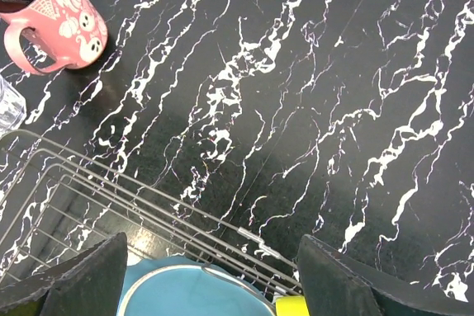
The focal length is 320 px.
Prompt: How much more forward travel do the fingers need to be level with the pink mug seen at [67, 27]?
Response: 12.3 inches

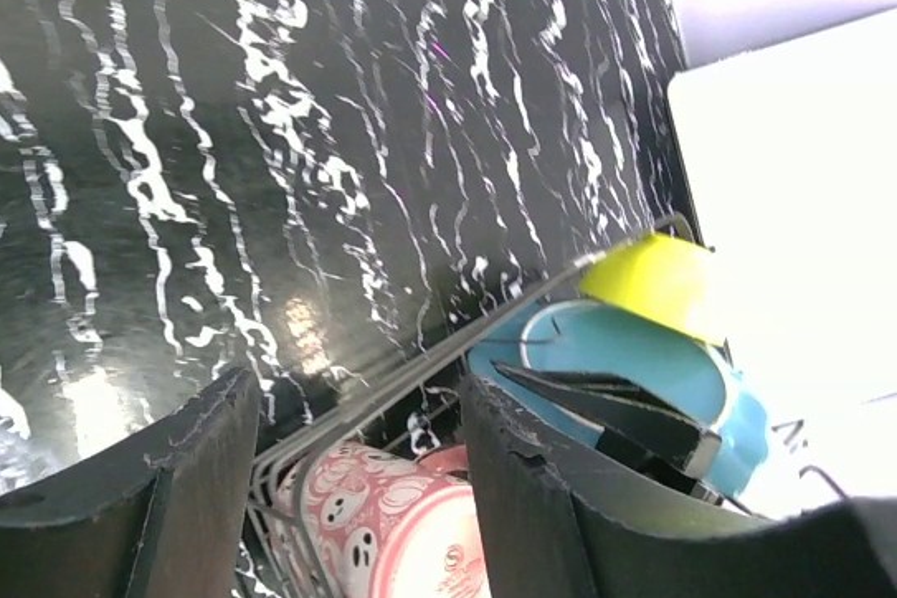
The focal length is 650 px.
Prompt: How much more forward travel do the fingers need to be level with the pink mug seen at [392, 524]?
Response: 1.1 inches

